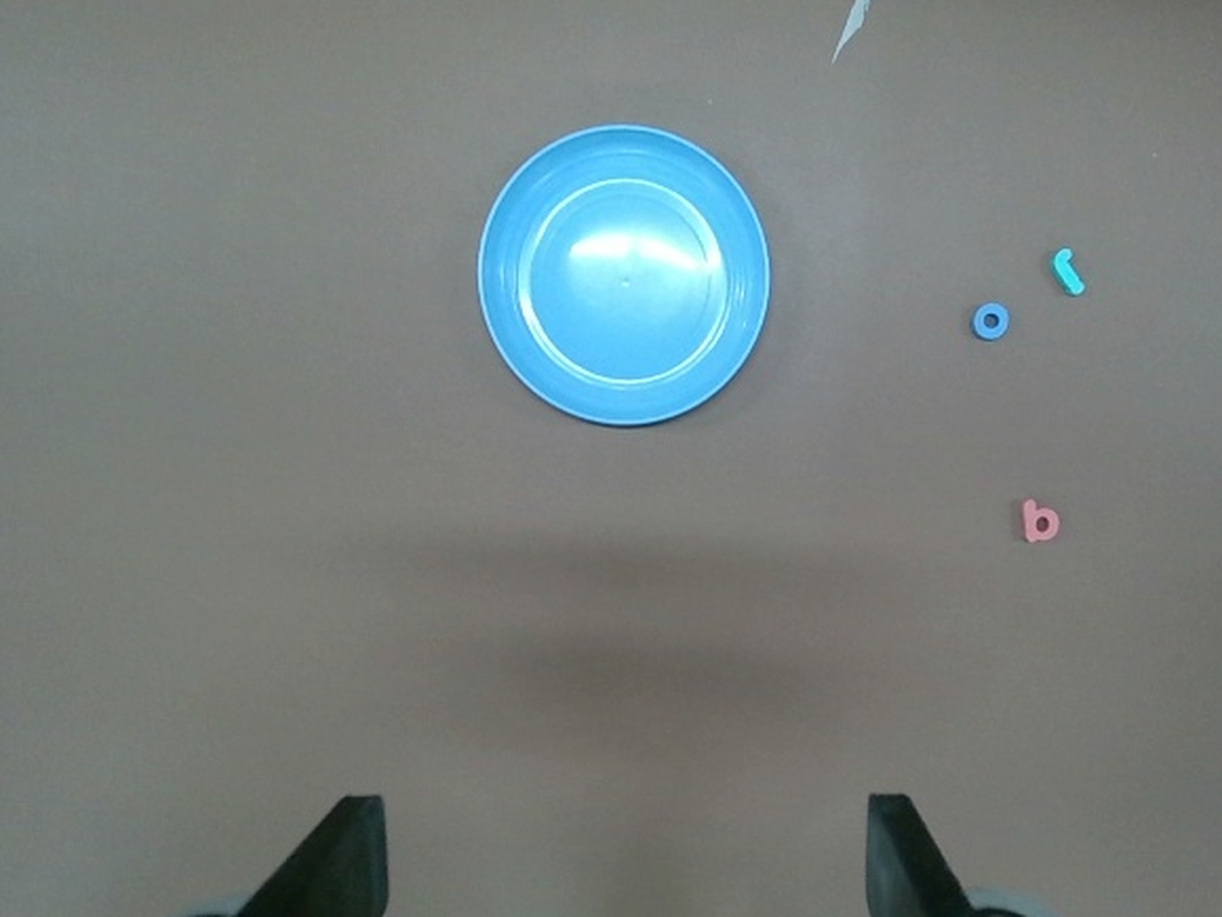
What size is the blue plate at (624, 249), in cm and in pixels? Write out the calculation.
Actual span ≈ 19.8 cm
Edges: (623, 125), (623, 424)
Apparent span = 424 - 125 = 299 px
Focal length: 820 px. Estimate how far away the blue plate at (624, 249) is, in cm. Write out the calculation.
Depth = focal length * actual span / apparent span = 820 * 19.8 / 299 = 54.3 cm
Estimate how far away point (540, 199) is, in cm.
55.1
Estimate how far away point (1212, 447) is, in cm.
59.5
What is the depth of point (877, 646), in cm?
62.1
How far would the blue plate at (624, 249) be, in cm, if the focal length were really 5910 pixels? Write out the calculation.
Depth = focal length * actual span / apparent span = 5910 * 19.8 / 299 = 391.4 cm
